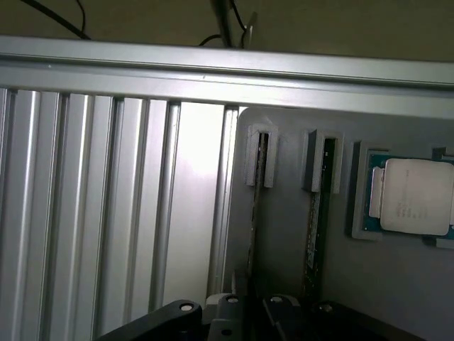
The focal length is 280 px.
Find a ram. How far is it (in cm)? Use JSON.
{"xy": [254, 227], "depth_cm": 17.2}
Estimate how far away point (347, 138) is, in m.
0.173
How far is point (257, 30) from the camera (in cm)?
102.4
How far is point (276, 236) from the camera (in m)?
0.177
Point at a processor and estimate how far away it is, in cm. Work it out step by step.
Location: (415, 206)
Edges: (410, 233), (415, 159)
Apparent span = √((415 − 410)² + (233 − 159)²) = 74 px
Real span ≈ 4.2 cm
Distance = focal length × real span / apparent span = 280 × 4.2 / 74 = 15.9 cm
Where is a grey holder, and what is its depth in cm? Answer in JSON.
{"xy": [284, 235], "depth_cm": 17.6}
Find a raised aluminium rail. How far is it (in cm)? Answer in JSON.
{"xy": [213, 67], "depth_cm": 18.3}
